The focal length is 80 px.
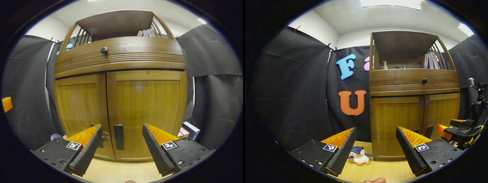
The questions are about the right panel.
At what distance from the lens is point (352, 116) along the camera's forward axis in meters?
0.81

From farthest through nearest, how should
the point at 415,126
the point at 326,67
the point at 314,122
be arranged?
the point at 326,67 → the point at 314,122 → the point at 415,126

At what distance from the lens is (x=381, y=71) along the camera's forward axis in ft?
1.24

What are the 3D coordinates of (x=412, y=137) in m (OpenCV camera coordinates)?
(0.063, 0.077, 0.085)

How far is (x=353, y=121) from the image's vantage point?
31.81 inches

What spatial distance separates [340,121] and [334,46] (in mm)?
1661

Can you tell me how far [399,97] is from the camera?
1.109 feet

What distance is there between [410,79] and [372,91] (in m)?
0.18

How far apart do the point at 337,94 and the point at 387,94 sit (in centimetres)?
63.0

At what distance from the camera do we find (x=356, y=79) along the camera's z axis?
848mm

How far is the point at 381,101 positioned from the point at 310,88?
2.149 ft

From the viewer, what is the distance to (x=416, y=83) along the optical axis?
321 mm

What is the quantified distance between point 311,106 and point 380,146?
664mm

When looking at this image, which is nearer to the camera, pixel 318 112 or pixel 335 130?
pixel 318 112

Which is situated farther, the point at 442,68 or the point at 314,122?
the point at 314,122

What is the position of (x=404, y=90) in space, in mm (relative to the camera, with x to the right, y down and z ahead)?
(170, -6, 334)

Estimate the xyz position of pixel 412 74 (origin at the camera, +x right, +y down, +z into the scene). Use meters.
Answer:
(0.216, -0.096, 0.334)

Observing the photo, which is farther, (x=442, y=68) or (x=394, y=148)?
(x=442, y=68)

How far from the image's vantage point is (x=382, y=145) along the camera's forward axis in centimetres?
35.6

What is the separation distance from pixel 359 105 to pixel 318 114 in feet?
1.43

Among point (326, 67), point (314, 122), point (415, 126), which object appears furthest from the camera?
point (326, 67)

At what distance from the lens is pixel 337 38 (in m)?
1.49

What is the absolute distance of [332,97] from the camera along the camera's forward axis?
81.8 centimetres
